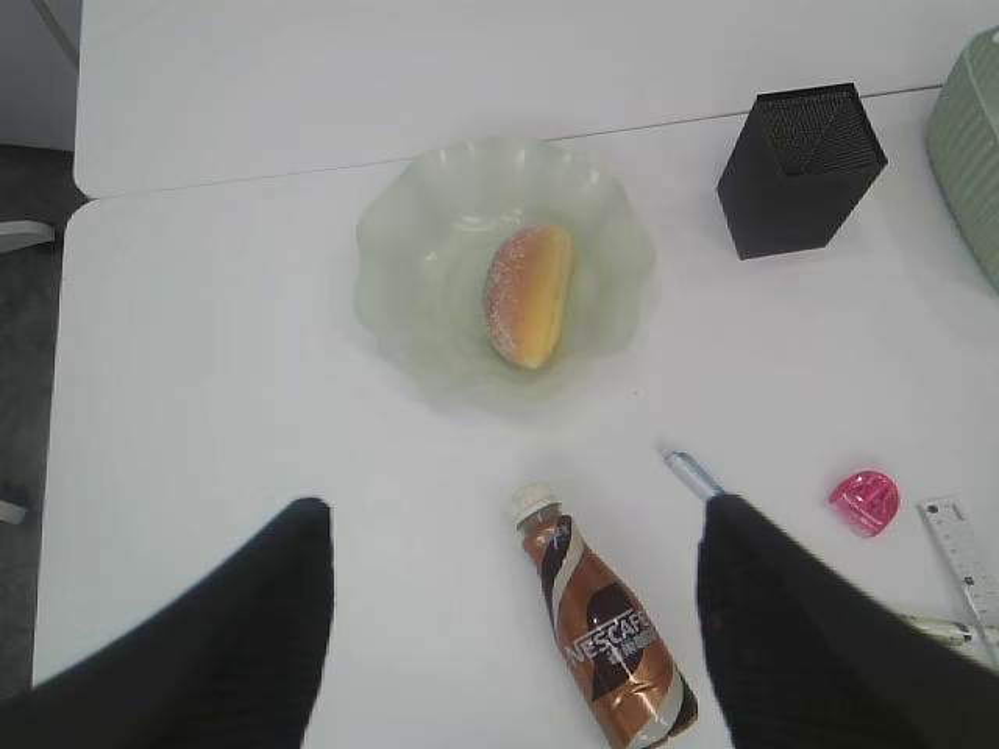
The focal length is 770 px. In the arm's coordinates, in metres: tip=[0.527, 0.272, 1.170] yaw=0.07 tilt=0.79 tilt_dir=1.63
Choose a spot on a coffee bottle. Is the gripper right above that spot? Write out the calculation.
Coffee bottle: pixel (629, 679)
Spot straight below the gripper: (498, 660)
Error right in the image ≈ 0.074 m
Error up in the image ≈ -0.011 m
Image right, in the arm's axes = (cos(yaw), sin(yaw)) = (cos(0.07), sin(0.07)) = (0.998, 0.070)
Image up, in the arm's axes = (-sin(yaw), cos(yaw)) = (-0.070, 0.998)
Move = error right × image right + error up × image up = 0.074 × (0.998, 0.070) + (-0.011) × (-0.070, 0.998) = (0.075, -0.006) m
Target = tip + move = (0.527, 0.272) + (0.075, -0.006) = (0.602, 0.266) m
Length of the move = √(0.075² + (-0.006)²) = 0.075 m
Lined up (within 0.02 m)? 0.075 ≥ 0.02, so no
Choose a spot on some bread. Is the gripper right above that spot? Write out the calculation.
Bread: pixel (528, 276)
Spot straight below the gripper: (498, 660)
Error right in the image ≈ 0.016 m
Error up in the image ≈ 0.248 m
Image right, in the arm's axes = (cos(yaw), sin(yaw)) = (cos(0.07), sin(0.07)) = (0.998, 0.070)
Image up, in the arm's axes = (-sin(yaw), cos(yaw)) = (-0.070, 0.998)
Move = error right × image right + error up × image up = 0.016 × (0.998, 0.070) + 0.248 × (-0.070, 0.998) = (-0.001, 0.249) m
Target = tip + move = (0.527, 0.272) + (-0.001, 0.249) = (0.526, 0.521) m
Length of the move = √((-0.001)² + 0.249²) = 0.249 m
Lined up (within 0.02 m)? 0.249 ≥ 0.02, so no
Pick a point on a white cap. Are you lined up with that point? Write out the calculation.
White cap: pixel (533, 498)
Spot straight below the gripper: (498, 660)
Error right in the image ≈ 0.021 m
Error up in the image ≈ 0.096 m
Image right, in the arm's axes = (cos(yaw), sin(yaw)) = (cos(0.07), sin(0.07)) = (0.998, 0.070)
Image up, in the arm's axes = (-sin(yaw), cos(yaw)) = (-0.070, 0.998)
Move = error right × image right + error up × image up = 0.021 × (0.998, 0.070) + 0.096 × (-0.070, 0.998) = (0.014, 0.097) m
Target = tip + move = (0.527, 0.272) + (0.014, 0.097) = (0.541, 0.369) m
Length of the move = √(0.014² + 0.097²) = 0.098 m
Lined up (within 0.02 m)? 0.098 ≥ 0.02, so no
